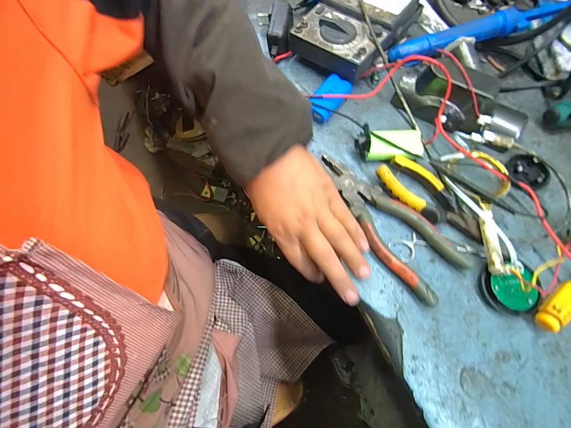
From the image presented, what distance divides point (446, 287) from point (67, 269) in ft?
1.048

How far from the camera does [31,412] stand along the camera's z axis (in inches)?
5.17

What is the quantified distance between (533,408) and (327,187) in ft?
0.903

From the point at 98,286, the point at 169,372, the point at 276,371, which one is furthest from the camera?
the point at 276,371

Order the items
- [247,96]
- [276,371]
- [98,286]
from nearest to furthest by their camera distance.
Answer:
[98,286] → [247,96] → [276,371]

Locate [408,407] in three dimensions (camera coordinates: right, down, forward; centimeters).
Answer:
(27.8, 43.9, 64.9)

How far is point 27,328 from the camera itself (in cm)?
12.0

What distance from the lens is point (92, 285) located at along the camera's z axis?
0.135 m

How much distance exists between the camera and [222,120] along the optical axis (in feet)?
0.858

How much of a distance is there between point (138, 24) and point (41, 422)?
0.248m

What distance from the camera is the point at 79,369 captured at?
0.467 feet

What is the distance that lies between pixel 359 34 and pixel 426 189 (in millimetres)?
221

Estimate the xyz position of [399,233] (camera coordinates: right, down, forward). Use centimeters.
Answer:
(12.6, 2.1, 31.9)

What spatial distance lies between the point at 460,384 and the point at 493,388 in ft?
0.096

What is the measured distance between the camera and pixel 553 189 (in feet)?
1.111

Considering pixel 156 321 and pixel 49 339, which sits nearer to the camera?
pixel 49 339

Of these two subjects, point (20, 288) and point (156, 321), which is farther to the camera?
point (156, 321)

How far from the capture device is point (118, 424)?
0.785 ft

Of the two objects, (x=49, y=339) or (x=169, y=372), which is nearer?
(x=49, y=339)

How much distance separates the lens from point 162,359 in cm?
27.0

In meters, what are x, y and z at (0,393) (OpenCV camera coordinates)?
(-0.120, 0.075, 0.121)

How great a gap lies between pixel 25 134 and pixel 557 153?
0.519 meters

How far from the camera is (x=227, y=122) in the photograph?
26.1 cm
